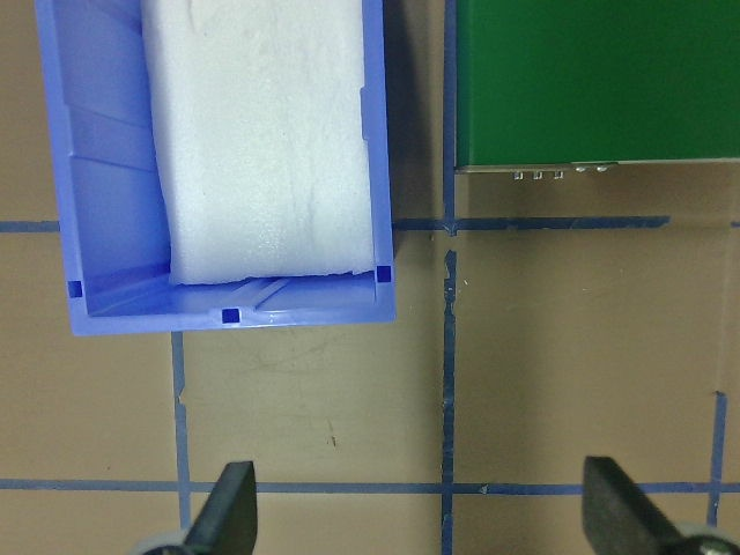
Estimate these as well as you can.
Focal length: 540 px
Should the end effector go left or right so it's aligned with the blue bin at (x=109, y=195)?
left
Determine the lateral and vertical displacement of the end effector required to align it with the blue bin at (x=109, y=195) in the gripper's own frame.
left 7.5 in, up 3.6 in
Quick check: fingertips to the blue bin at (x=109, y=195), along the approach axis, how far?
8.1 in
